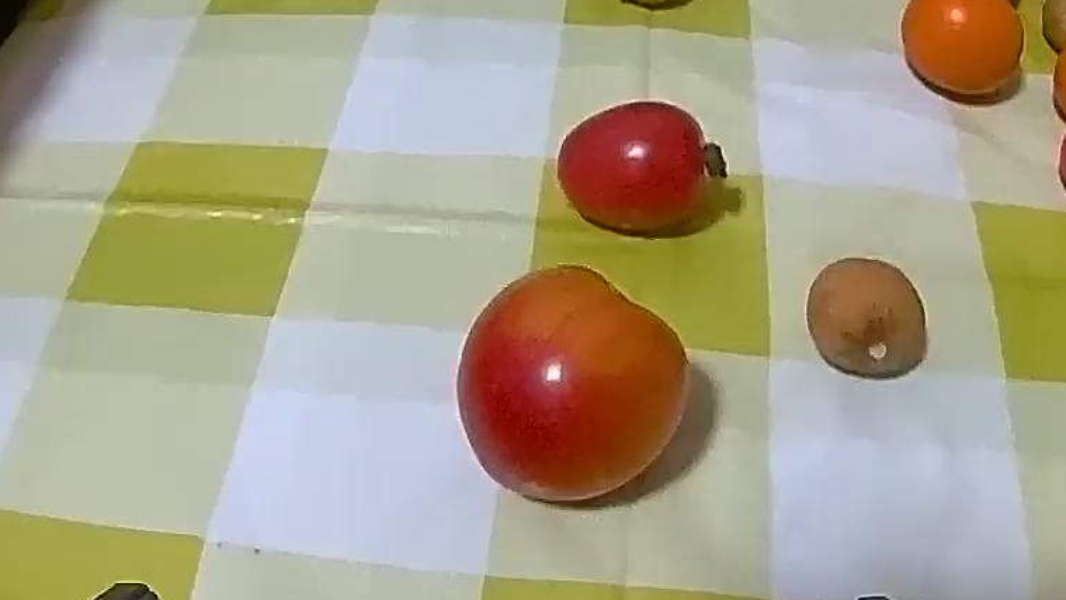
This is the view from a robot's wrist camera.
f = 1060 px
After a horizontal flip of the image, would the small orange fruit at (961, 33) sit on the right side of the big red tomato at (570, 381)? Answer in JSON.
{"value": "no"}

If the photo were flipped vertically, which side would the small orange fruit at (961, 33) be on, left or right? Answer in JSON.
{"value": "right"}

